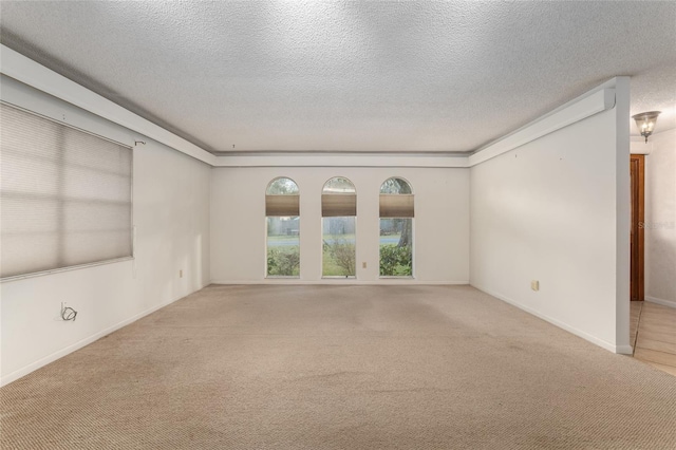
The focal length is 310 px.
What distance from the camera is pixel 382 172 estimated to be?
22.3 ft

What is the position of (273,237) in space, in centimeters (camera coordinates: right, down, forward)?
(-144, 27, 695)

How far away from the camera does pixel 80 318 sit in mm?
3311

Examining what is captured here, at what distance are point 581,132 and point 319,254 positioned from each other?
15.9 feet

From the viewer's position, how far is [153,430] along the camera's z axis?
6.39ft

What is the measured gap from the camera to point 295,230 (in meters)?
6.92

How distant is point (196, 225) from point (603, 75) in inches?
252

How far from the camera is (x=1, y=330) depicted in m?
2.52

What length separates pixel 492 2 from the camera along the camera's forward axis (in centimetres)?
206

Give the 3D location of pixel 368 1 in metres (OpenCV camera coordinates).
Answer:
(0.20, -1.48, 2.07)

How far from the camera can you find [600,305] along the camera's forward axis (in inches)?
133

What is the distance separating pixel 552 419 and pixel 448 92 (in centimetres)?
316

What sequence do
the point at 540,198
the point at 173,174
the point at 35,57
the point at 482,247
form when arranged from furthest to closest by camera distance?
the point at 482,247
the point at 173,174
the point at 540,198
the point at 35,57

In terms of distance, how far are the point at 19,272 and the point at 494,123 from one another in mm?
5802

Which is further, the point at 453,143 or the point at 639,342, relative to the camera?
the point at 453,143

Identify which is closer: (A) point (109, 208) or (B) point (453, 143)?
(A) point (109, 208)

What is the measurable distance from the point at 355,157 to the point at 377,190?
0.86 m

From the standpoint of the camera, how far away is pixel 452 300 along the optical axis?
17.6 feet

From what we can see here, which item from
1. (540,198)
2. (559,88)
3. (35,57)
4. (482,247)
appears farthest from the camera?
(482,247)

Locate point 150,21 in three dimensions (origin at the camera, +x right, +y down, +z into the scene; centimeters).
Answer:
(-136, -148, 227)

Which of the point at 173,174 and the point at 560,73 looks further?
the point at 173,174

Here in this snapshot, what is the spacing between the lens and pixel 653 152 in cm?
519

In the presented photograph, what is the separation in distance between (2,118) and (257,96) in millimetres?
2206
